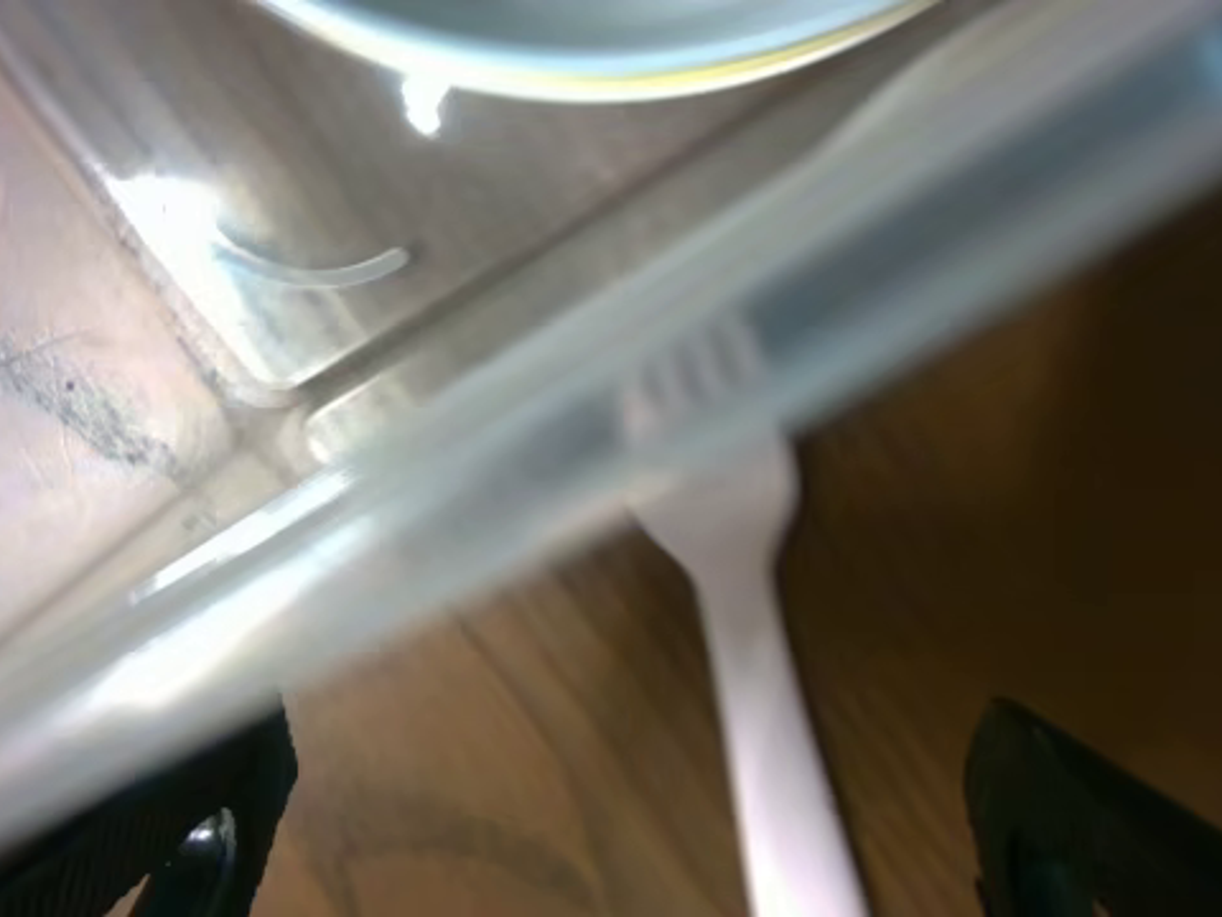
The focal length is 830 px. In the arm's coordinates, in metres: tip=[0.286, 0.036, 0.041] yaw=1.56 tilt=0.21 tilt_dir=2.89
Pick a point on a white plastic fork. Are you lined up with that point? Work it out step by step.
White plastic fork: pixel (716, 505)
Spot straight below the gripper: (602, 584)
Error right in the image ~ 0.020 m
Error up in the image ~ 0.015 m
Image right, in the arm's axes = (cos(yaw), sin(yaw)) = (cos(1.56), sin(1.56)) = (0.011, 1.000)
Image up, in the arm's axes = (-sin(yaw), cos(yaw)) = (-1.000, 0.011)
Move = error right * image right + error up * image up = 0.020 * (0.011, 1.000) + 0.015 * (-1.000, 0.011) = (-0.015, 0.020) m
New position = tip + move = (0.286, 0.036) + (-0.015, 0.020) = (0.271, 0.056) m
Length of the move = sqrt((-0.015)**2 + 0.020**2) = 0.025 m
Lined up (within 0.02 m)? 0.025 >= 0.02, so no
